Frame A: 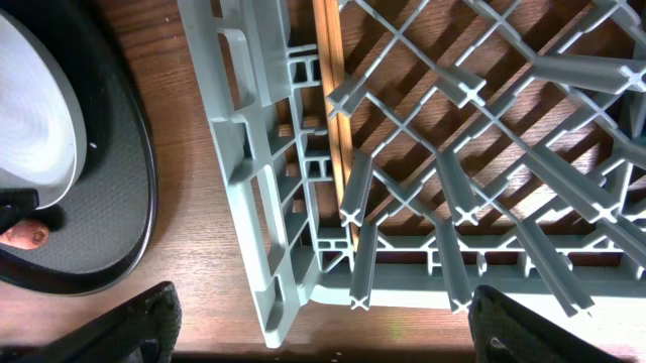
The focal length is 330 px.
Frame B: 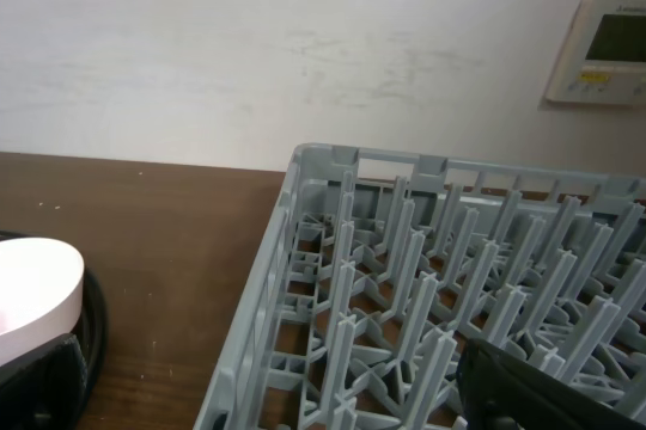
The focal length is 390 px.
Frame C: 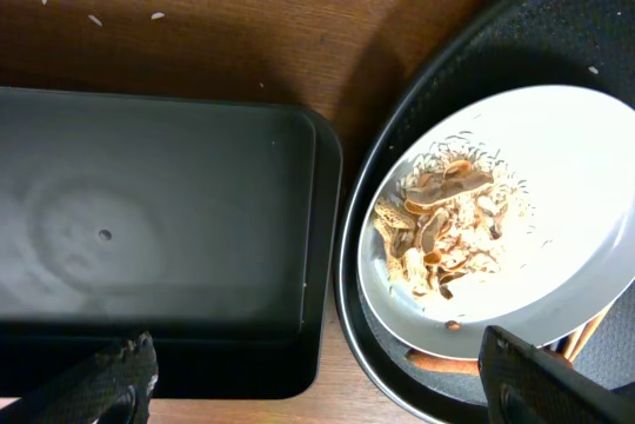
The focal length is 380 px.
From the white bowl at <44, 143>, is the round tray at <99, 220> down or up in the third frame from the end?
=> down
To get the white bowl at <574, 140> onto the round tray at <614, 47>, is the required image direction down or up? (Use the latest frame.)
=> up
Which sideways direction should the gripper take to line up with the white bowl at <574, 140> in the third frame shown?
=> right
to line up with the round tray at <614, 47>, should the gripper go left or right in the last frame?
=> right
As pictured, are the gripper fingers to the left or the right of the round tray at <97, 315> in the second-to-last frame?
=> right
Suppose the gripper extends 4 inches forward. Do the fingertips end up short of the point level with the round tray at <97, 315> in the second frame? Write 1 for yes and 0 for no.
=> 1
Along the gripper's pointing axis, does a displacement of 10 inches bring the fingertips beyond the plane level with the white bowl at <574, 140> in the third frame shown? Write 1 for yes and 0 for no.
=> 1
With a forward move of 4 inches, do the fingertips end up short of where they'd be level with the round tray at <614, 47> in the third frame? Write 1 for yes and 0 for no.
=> 1
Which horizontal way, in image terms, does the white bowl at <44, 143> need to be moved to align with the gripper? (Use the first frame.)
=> right
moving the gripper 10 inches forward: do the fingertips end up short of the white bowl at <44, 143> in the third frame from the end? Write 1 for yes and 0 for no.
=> 0
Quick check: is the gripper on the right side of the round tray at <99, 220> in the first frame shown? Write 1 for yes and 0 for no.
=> 1
